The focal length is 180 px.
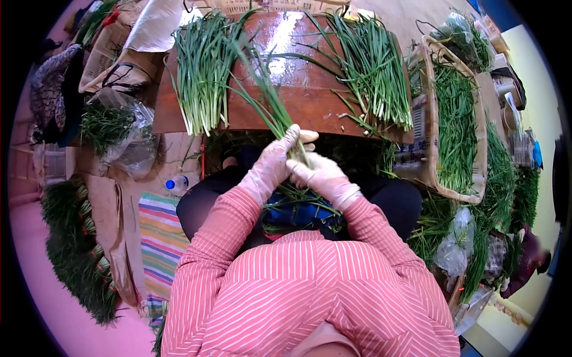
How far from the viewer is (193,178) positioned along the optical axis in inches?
30.69

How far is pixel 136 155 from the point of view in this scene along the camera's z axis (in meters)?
0.648

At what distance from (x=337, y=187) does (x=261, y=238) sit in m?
0.225

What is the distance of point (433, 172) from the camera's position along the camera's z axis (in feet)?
1.437

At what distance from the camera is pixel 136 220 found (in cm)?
78.7

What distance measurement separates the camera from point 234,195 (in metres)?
0.305

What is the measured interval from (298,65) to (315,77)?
5.6cm

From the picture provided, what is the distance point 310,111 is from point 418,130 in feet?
1.484

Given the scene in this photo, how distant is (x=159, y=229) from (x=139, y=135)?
0.545 metres

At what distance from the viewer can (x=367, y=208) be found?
0.292 metres

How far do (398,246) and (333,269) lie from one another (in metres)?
0.164

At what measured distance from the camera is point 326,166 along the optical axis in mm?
324

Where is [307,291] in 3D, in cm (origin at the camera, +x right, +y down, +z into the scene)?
(2.2, 12.6, 18.1)

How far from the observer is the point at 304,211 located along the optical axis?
655mm

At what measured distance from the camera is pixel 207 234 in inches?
10.80

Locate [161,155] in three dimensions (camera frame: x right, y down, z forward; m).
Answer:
(-0.649, -0.129, 0.768)

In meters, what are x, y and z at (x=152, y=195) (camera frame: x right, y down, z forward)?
(-0.705, 0.077, 0.756)

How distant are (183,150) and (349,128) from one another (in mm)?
735
